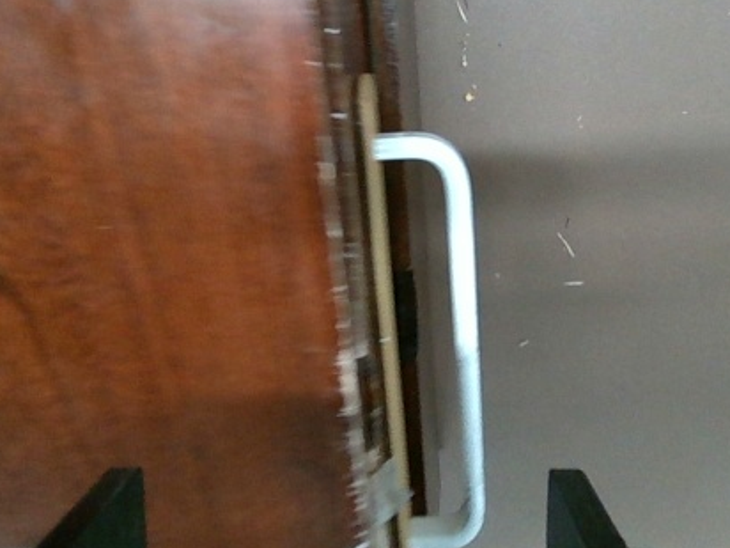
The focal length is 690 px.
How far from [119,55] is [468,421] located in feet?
0.573

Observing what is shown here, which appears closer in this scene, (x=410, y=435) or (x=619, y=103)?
(x=410, y=435)

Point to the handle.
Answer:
(465,323)

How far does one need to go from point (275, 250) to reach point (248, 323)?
23mm

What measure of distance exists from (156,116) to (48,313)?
2.67 inches

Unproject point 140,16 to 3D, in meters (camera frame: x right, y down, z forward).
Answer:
(-0.055, -0.064, 0.167)

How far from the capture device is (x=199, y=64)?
0.556ft

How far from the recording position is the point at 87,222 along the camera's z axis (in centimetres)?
18.9

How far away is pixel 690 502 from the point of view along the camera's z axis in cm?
43.5

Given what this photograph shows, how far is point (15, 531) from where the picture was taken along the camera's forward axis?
0.755 feet

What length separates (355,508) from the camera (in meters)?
0.212

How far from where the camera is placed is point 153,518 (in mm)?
222

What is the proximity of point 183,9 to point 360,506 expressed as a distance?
148 millimetres

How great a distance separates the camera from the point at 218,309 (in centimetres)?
19.3

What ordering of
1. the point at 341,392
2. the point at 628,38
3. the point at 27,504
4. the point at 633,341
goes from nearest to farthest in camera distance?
the point at 341,392, the point at 27,504, the point at 628,38, the point at 633,341

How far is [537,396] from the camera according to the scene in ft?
1.385

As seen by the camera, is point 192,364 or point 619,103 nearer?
point 192,364

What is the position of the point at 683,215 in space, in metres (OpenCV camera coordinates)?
(0.176, -0.032, 0.371)
